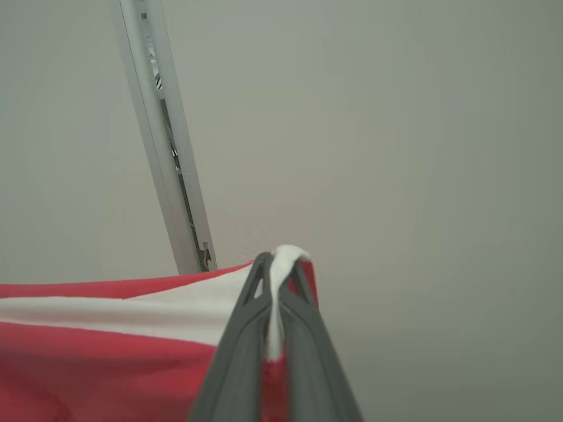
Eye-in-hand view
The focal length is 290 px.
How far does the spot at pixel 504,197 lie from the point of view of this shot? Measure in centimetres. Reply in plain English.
In this image, the depth of the spot at pixel 504,197 is roughly 36.1 cm.
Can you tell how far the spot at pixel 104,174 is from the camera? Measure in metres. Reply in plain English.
The depth of the spot at pixel 104,174 is 0.457 m.
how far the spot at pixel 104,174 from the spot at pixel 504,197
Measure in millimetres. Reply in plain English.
The real-world distance between the spot at pixel 104,174 and the spot at pixel 504,197 is approximately 573 mm.
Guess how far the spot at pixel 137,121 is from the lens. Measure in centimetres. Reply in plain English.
From the viewpoint of this photo, the spot at pixel 137,121 is 42.7 cm away.
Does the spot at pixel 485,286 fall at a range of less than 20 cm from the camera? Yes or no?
no
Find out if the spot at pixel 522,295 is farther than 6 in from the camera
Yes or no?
yes
